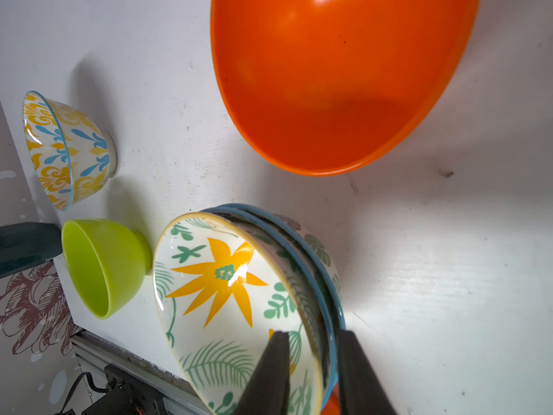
approach-axis distance from the jaw tips to the green leaf-print bowl at pixel (220, 279): 7cm
the top orange bowl at pixel (336, 64) side relative to gripper (left/right): Right
end effector lateral offset to the green leaf-print bowl at pixel (220, 279): 7cm left
the top orange bowl at pixel (336, 64) vertical displacement from TCP boresight, wrist camera: 9cm up
gripper advance needed to reach the top orange bowl at pixel (336, 64): 9cm
